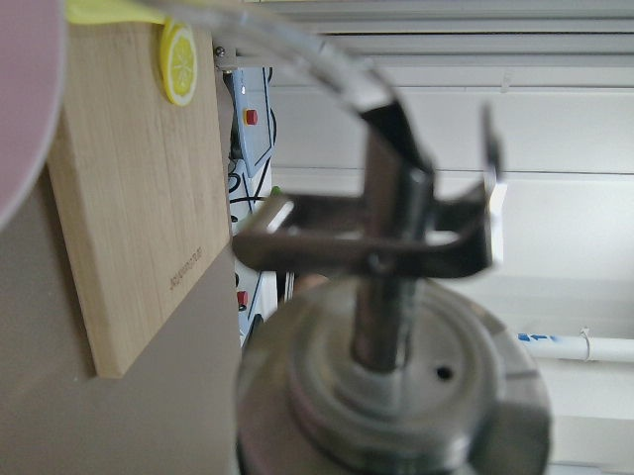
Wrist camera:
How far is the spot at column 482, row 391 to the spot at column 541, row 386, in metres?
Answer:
0.024 metres
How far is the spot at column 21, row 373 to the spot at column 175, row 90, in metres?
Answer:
0.217 metres
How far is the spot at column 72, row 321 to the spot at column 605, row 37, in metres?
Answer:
0.511 metres
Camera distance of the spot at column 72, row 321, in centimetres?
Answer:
27.2 centimetres
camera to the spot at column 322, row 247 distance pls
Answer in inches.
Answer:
5.6 inches
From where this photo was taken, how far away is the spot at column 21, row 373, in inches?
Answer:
9.1 inches
